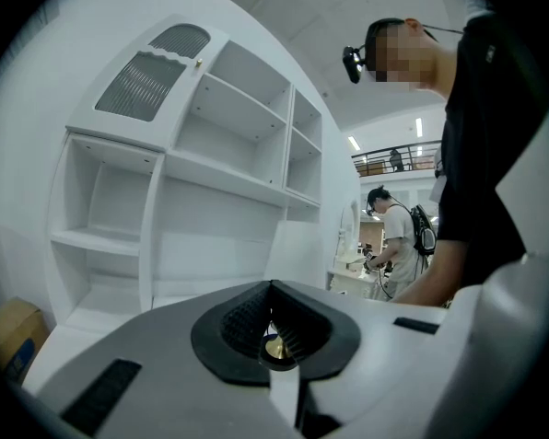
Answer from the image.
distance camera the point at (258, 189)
Approximately 52.6 centimetres.
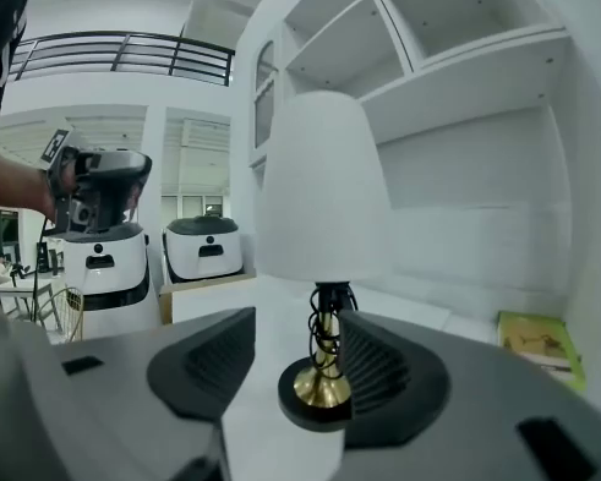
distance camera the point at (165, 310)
Approximately 81.6 centimetres.
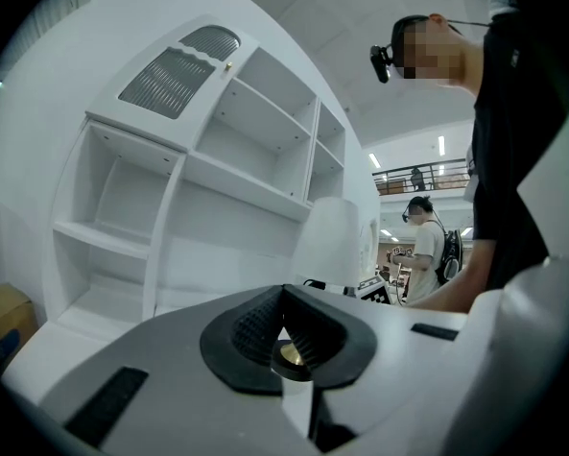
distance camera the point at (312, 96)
Approximately 59.5 centimetres.
